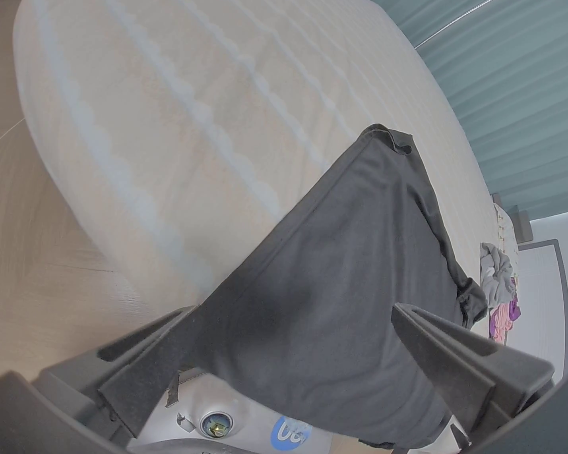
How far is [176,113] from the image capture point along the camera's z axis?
0.14 meters

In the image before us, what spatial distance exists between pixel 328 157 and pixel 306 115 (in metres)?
0.05

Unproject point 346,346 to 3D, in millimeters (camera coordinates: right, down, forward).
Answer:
(58, 115, 177)

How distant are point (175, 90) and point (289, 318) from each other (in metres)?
0.20

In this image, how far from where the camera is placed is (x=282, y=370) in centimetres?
14.7

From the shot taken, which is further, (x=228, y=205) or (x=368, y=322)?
(x=368, y=322)

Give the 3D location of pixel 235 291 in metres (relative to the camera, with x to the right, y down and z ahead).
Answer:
(-0.034, 0.045, 0.139)

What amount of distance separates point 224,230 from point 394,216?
20.8 cm

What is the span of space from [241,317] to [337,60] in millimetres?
368

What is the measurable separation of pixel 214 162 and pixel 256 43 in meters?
0.17

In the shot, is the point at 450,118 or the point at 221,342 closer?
the point at 221,342

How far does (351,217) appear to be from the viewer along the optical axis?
0.20 metres

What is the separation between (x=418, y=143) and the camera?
1.177 ft

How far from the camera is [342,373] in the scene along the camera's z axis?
6.72 inches

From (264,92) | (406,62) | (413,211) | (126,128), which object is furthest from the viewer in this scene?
(406,62)

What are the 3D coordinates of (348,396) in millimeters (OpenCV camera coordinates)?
(62, 174, 171)

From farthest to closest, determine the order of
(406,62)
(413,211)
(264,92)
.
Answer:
(406,62) → (413,211) → (264,92)

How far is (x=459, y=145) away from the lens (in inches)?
26.16

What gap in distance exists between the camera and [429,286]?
0.28 metres

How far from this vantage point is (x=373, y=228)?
220 mm

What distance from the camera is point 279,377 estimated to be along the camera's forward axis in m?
0.14

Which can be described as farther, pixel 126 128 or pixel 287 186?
pixel 287 186

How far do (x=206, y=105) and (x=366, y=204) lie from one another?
0.19m
